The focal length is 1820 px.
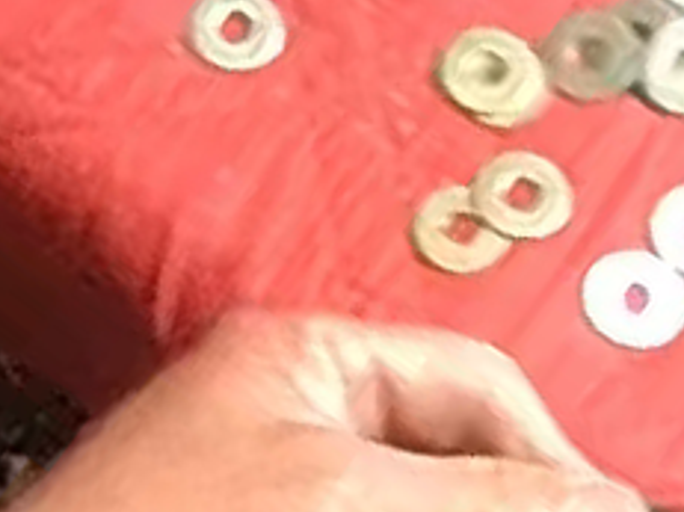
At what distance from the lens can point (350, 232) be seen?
423 millimetres

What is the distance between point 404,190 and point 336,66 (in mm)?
34

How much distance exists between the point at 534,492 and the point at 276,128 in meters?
0.133

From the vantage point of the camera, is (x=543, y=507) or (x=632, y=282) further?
(x=632, y=282)

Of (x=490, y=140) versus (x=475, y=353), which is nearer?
(x=475, y=353)

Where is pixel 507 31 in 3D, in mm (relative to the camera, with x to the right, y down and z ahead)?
(39, -54, 441)

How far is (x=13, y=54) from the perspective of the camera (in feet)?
1.381

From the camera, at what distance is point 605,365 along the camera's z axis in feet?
1.378

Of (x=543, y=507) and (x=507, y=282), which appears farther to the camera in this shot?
(x=507, y=282)

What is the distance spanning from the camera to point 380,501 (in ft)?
1.030

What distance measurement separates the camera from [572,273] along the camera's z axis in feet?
1.395

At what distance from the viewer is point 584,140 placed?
17.10 inches

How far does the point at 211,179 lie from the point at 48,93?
4.3 centimetres

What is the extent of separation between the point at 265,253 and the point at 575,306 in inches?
2.83

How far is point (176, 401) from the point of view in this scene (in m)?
0.326

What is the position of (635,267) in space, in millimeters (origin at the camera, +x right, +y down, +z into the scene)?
(66, 3, 424)

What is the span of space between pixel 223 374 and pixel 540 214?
4.84 inches

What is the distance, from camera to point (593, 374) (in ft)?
1.376

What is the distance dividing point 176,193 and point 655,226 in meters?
0.110

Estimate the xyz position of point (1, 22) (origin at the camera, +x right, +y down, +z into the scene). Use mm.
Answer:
(-80, -55, 422)

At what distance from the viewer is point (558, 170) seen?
43.1 cm
